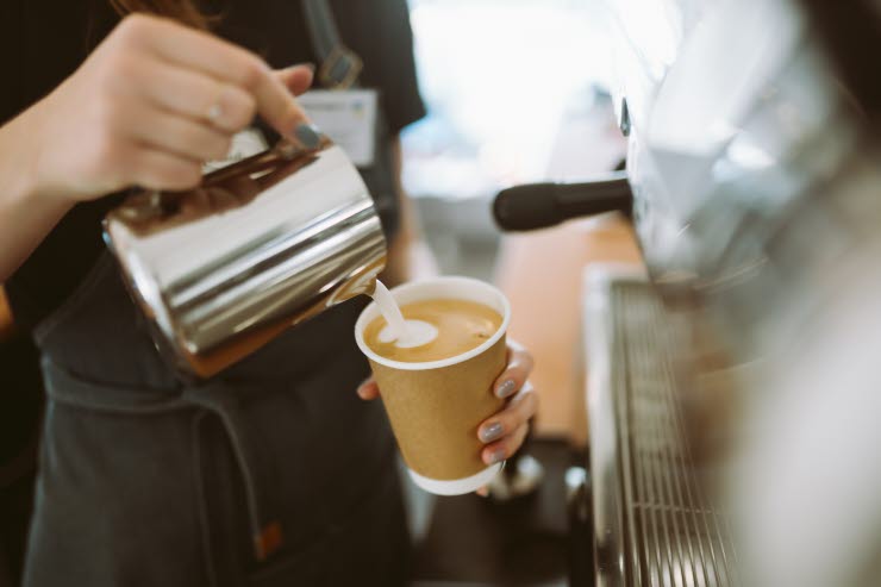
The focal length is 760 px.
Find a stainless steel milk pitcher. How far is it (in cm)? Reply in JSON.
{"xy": [248, 251], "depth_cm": 30.2}
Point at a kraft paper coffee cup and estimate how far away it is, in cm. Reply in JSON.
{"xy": [443, 392], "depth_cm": 35.5}
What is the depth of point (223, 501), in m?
0.49
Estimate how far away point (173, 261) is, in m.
0.29
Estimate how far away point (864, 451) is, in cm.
25.7
